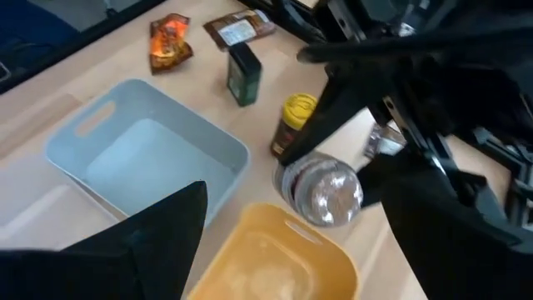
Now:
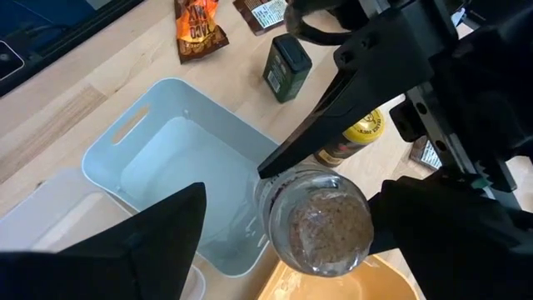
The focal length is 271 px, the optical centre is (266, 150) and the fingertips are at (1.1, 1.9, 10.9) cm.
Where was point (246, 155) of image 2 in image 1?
[206, 152]
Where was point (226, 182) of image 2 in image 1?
[187, 175]
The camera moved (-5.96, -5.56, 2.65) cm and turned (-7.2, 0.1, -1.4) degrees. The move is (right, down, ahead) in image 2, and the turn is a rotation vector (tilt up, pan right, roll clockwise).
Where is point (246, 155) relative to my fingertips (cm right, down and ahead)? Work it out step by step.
Match in image 1: (206, 152)
Lens distortion: small
Without the rotation = (206, 152) rotated by (7.2, -0.1, 1.4) degrees = (205, 116)
Shift in x = 205 - 246 = -41 px
Pixels from centre = 205 - 266 = -61 px
Depth = (focal length × move right - pixels from centre × move ahead) / shift = (271 × (-5.96) - (-61) × 2.65) / (-41) = (-1615.16 - (-161.65)) / (-41) = -1453.51 / (-41) = 35.5 cm
Right of the camera = (x - centre x) × depth / focal length = (246 - 266) × 35.5 / 271 = -2.6 cm
Down from the camera = (y - centre y) × depth / focal length = (155 - 150) × 35.5 / 271 = 0.7 cm
Offset = (right, down, depth) - fingertips = (-2.6, 0.7, 35.5) - (1.1, 1.9, 10.9) = (-3.7, -1.2, 24.6) cm
Would the fingertips close on that exact spot? no
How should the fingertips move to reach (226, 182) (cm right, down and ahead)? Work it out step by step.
Match in image 1: (187, 175)
Lens distortion: small
Without the rotation = (187, 175) rotated by (7.2, -0.1, 1.4) degrees = (187, 139)
Shift in y = 139 - 182 = -43 px
Pixels from centre = 139 - 150 = -11 px
Depth = (focal length × move down - pixels from centre × move ahead) / shift = (271 × (-5.56) - (-11) × 2.65) / (-43) = (-1506.76 - (-29.15)) / (-43) = -1477.61 / (-43) = 34.4 cm
Right of the camera = (x - centre x) × depth / focal length = (226 - 266) × 34.4 / 271 = -5.1 cm
Down from the camera = (y - centre y) × depth / focal length = (182 - 150) × 34.4 / 271 = 4.1 cm
Offset = (right, down, depth) - fingertips = (-5.1, 4.1, 34.4) - (1.1, 1.9, 10.9) = (-6.2, 2.2, 23.5) cm
Would the fingertips close on that exact spot? no
